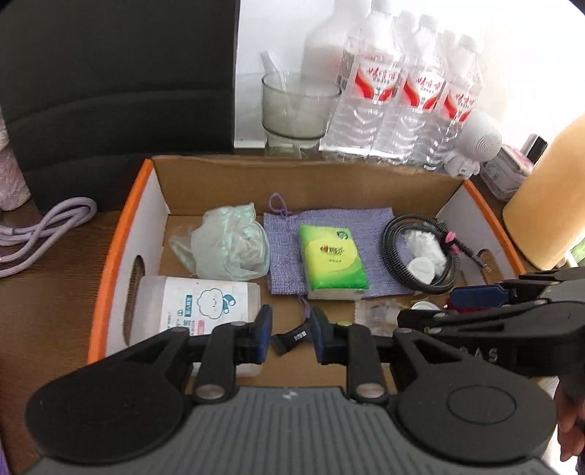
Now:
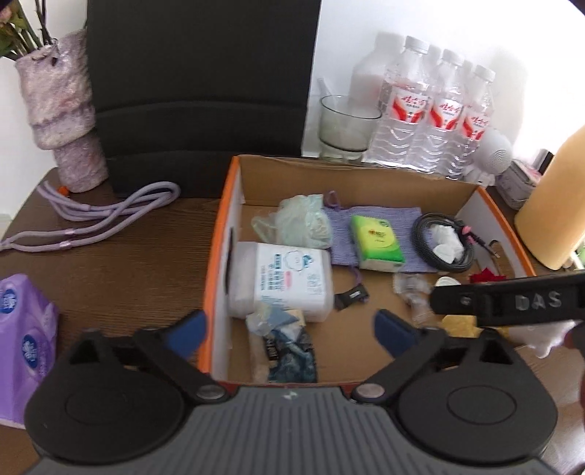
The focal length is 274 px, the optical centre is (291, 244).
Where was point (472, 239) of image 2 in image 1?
[457, 248]
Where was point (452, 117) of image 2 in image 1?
[431, 94]
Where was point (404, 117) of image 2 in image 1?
[371, 95]
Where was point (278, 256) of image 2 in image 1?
[189, 298]
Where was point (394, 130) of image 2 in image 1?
[358, 111]
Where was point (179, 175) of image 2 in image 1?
[98, 186]
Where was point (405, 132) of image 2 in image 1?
[372, 113]
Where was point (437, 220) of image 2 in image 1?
[413, 223]
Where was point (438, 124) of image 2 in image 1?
[413, 103]
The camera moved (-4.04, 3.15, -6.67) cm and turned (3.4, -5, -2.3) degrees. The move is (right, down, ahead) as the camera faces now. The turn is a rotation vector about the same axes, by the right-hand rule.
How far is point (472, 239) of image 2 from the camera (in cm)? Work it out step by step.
In image 1: (457, 248)
Lens distortion: too large to triangulate
Depth by eye: about 29.8 cm
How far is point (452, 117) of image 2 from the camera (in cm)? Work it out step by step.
In image 1: (431, 94)
Lens distortion: too large to triangulate
Depth by eye: about 31.8 cm
